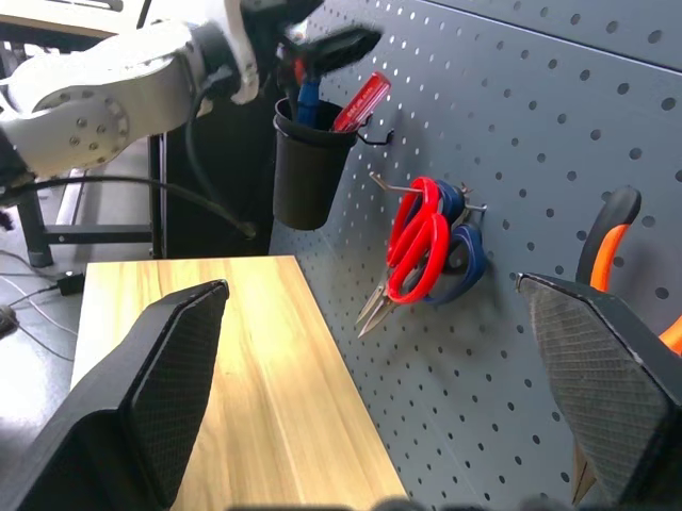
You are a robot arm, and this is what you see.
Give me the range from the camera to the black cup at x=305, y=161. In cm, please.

38.7 cm

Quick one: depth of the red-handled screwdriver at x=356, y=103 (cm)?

35.9 cm

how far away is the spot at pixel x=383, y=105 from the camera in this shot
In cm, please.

40.1 cm

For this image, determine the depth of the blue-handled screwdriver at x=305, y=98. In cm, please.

37.4 cm

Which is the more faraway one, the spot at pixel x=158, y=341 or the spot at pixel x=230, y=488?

the spot at pixel x=230, y=488

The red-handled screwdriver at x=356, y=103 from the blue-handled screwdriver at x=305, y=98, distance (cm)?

4.9 cm

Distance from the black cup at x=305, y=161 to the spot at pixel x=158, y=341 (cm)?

33.1 cm

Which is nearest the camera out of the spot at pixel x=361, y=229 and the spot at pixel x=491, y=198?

the spot at pixel x=491, y=198

